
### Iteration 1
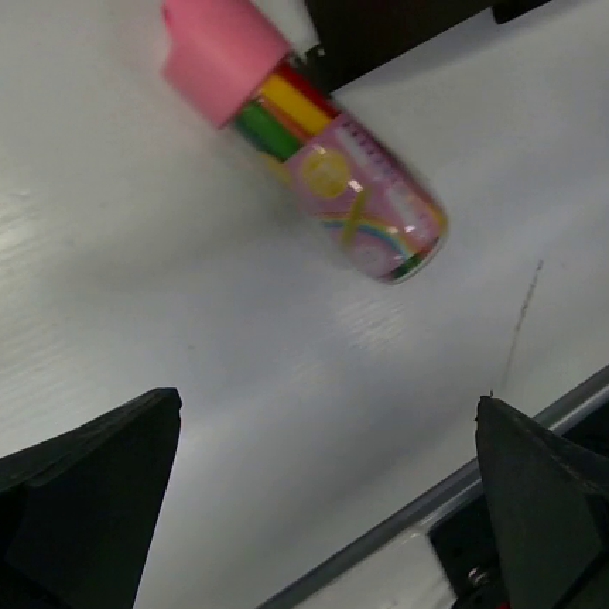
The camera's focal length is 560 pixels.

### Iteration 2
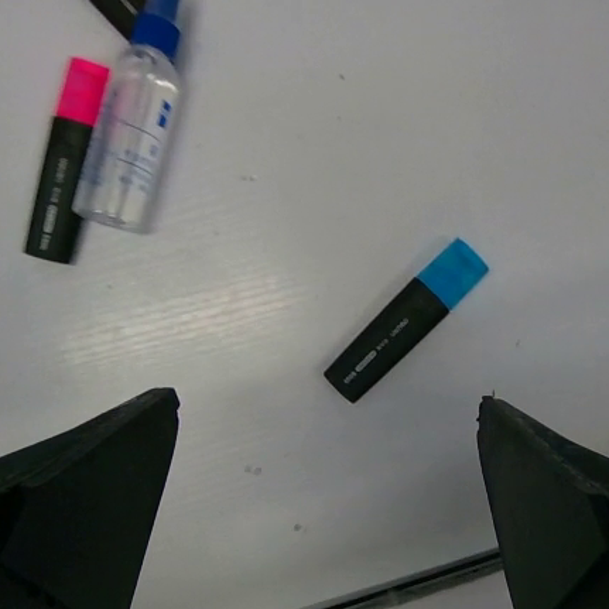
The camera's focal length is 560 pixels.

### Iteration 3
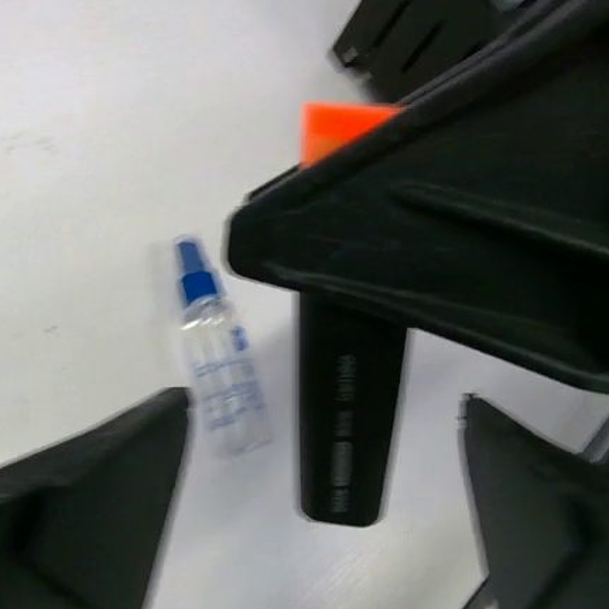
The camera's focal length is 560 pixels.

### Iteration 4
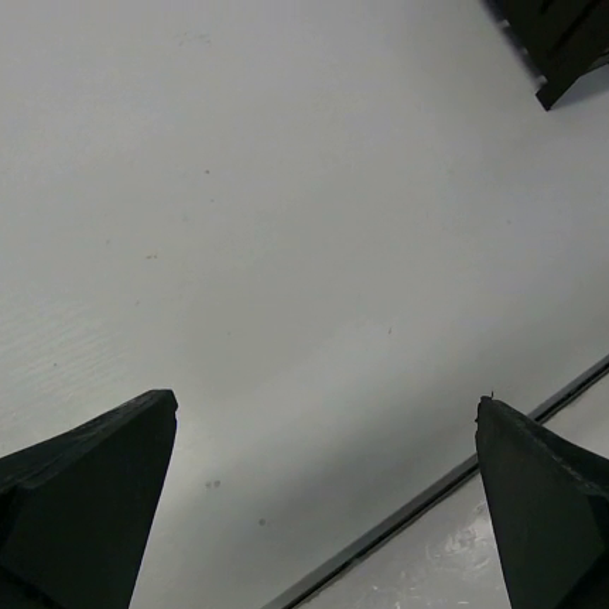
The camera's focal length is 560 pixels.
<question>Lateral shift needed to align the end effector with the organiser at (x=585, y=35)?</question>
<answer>right 191 millimeters</answer>
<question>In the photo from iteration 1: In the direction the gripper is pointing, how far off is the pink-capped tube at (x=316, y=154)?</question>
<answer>approx. 107 millimeters</answer>
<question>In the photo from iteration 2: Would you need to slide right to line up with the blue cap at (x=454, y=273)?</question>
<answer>yep</answer>
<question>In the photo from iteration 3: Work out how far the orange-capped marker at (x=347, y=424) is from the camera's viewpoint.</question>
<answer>approx. 134 millimeters</answer>
